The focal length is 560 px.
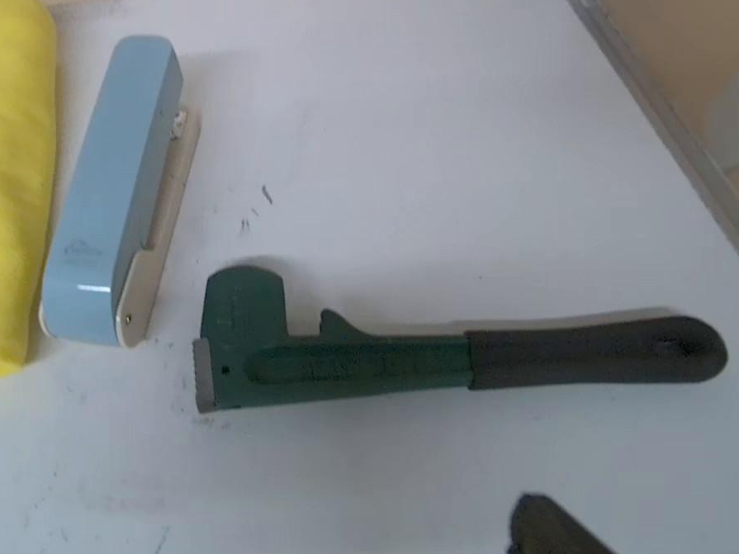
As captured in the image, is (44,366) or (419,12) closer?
(44,366)

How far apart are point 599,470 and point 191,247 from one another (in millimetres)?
200

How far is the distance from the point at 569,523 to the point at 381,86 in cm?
29.8

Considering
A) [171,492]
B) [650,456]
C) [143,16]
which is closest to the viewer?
[171,492]

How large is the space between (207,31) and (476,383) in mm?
281

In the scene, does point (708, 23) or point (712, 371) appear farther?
point (708, 23)

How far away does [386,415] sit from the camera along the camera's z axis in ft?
0.83

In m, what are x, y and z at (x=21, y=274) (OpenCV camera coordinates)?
(-0.164, 0.000, 0.234)

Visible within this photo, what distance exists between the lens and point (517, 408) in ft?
0.87

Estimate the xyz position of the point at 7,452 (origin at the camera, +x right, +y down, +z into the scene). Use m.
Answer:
(-0.157, 0.073, 0.221)

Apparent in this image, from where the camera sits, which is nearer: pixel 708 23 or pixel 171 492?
pixel 171 492

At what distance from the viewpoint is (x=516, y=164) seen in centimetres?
33.5

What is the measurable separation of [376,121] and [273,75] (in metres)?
0.07

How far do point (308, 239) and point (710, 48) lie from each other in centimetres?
29.9

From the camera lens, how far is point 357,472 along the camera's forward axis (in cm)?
24.1

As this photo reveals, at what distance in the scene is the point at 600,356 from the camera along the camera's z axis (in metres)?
0.26

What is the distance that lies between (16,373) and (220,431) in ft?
0.34

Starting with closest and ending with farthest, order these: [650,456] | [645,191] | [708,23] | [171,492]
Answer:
[171,492] → [650,456] → [645,191] → [708,23]

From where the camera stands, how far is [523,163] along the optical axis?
1.099ft

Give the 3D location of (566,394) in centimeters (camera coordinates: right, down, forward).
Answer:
(7.8, 4.5, 27.1)

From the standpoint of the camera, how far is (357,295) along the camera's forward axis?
0.28 metres

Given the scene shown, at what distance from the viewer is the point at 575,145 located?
345 millimetres

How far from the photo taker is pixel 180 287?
270mm
